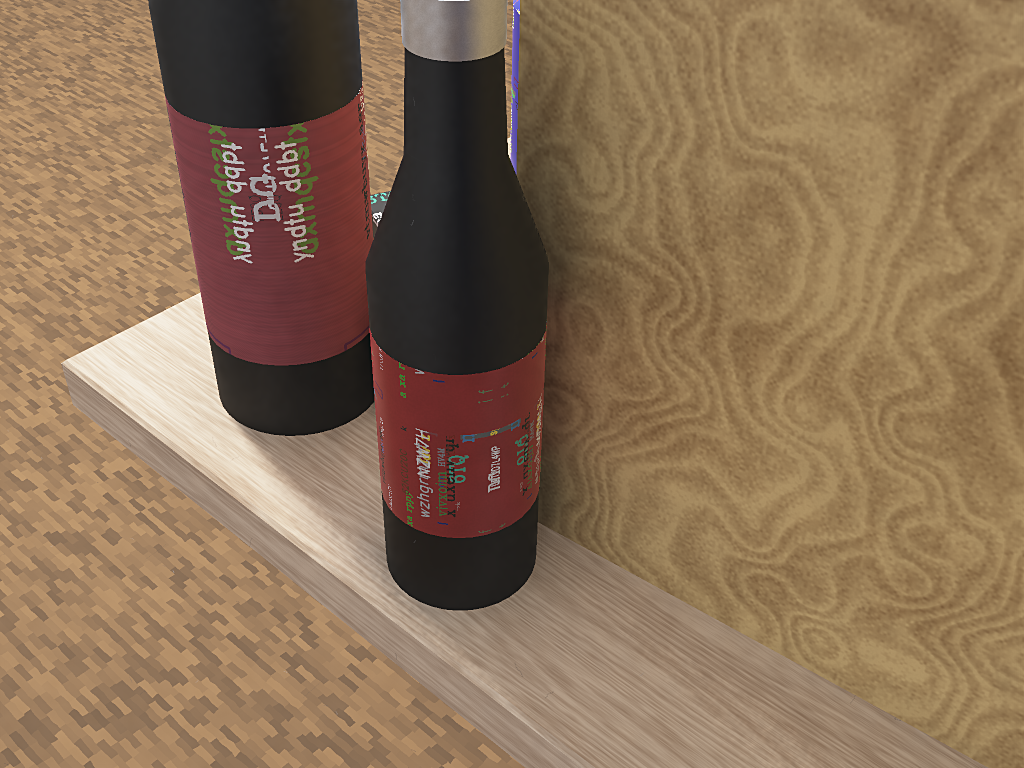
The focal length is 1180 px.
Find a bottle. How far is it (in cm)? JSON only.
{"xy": [458, 322], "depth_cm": 36.3}
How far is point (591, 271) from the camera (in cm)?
39.5
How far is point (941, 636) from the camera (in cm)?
38.2
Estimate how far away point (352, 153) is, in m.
0.461
